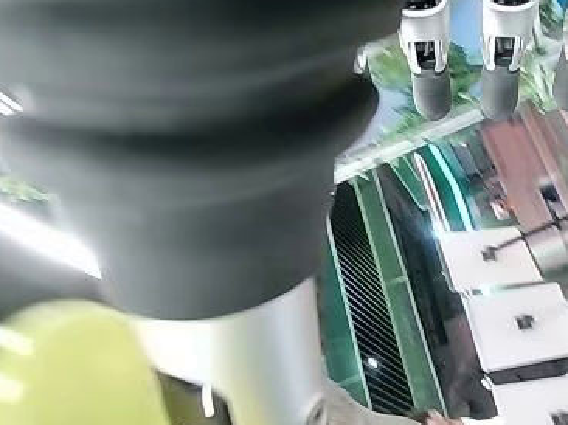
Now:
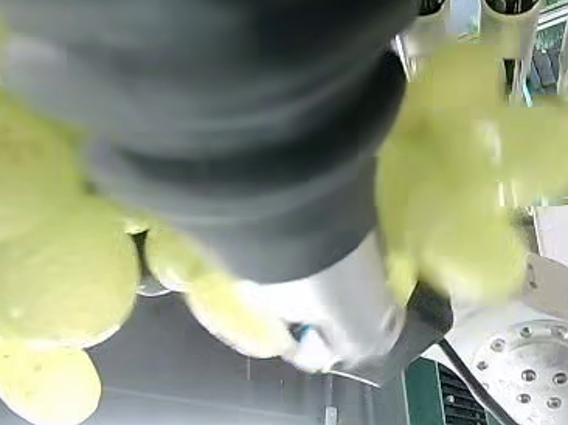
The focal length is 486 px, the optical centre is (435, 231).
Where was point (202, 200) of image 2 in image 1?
moved
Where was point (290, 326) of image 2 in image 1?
moved
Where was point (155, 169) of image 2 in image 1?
on the gripper
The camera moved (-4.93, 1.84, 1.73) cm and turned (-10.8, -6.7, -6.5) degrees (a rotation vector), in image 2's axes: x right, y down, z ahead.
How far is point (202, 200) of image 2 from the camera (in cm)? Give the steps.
Same point in image 1: it moved, so can't triangulate
Depth ≈ 6.2 cm
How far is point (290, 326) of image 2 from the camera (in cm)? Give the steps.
Same point in image 1: it moved, so can't triangulate
Depth ≈ 9.9 cm
